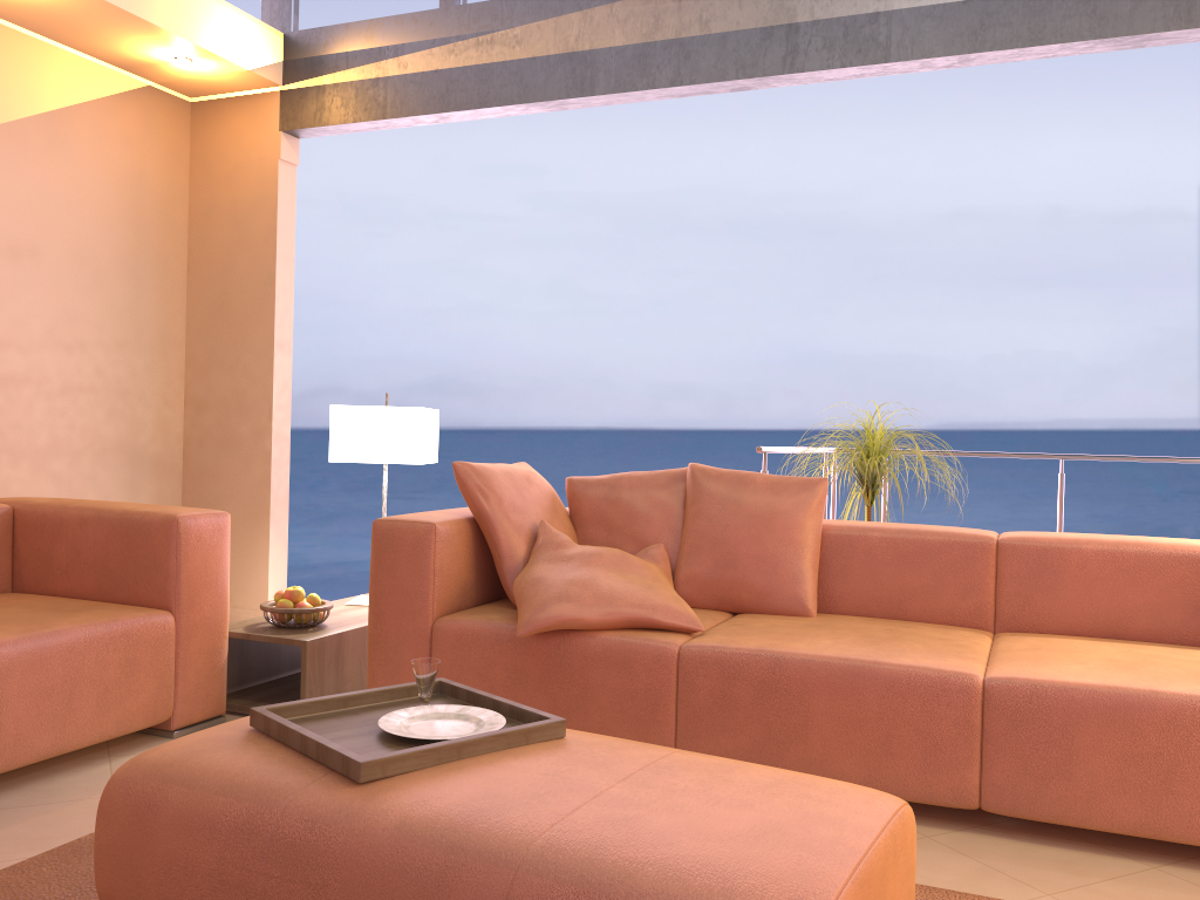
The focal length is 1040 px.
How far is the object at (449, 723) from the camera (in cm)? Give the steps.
Opposite edges: (377, 722), (506, 721)
Physical size ≈ 24.3 cm
Apparent size = √((506 - 377)² + (722 - 721)²) = 129 px
Depth = focal length × physical size / apparent size = 1040 × 24.3 / 129 = 195.9 cm
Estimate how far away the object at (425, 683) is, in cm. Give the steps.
Opposite edges: (425, 657), (425, 703)
Physical size ≈ 9.6 cm
Apparent size = 703 - 657 = 46 px
Depth = focal length × physical size / apparent size = 1040 × 9.6 / 46 = 217.0 cm
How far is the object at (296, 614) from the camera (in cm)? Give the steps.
Opposite edges: (260, 608), (332, 607)
Physical size ≈ 24.1 cm
Apparent size = √((332 - 260)² + (608 - 607)²) = 72 px
Depth = focal length × physical size / apparent size = 1040 × 24.1 / 72 = 348.1 cm
